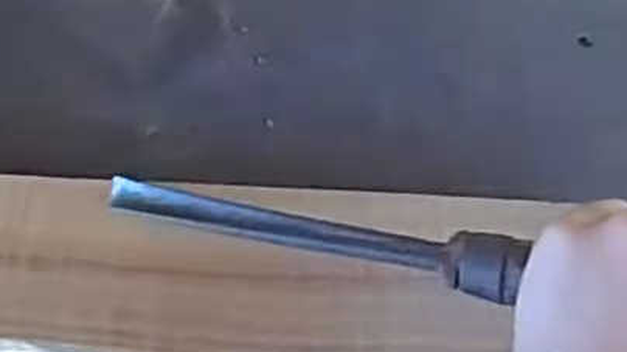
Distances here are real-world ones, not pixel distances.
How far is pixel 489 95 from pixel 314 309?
140 mm

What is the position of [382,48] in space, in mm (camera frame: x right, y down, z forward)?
(31, -59, 460)

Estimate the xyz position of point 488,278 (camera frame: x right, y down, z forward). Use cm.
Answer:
(5.7, 3.3, 33.7)

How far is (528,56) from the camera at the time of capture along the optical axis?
46.4 cm

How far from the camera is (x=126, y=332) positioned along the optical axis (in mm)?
360

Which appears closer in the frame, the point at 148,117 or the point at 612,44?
the point at 148,117

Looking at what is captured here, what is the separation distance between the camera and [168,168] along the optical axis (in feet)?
1.348

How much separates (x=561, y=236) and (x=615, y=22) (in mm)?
201

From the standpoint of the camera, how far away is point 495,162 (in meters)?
0.433

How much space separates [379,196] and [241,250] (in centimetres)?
6.4

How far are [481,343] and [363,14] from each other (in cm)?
17.4

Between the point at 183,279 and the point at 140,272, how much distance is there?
0.017 m

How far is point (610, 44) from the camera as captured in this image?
471 millimetres

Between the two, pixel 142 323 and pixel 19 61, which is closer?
pixel 142 323

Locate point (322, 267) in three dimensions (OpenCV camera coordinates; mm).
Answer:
(3, 34, 381)

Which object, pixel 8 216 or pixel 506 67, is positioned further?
pixel 506 67

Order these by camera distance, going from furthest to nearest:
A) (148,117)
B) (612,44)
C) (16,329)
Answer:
(612,44)
(148,117)
(16,329)

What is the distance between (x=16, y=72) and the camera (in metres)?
0.429

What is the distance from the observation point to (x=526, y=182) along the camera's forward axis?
1.396ft

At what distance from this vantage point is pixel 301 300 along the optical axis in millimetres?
376

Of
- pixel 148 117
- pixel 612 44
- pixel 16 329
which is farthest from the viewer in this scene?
pixel 612 44

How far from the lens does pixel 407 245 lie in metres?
0.353
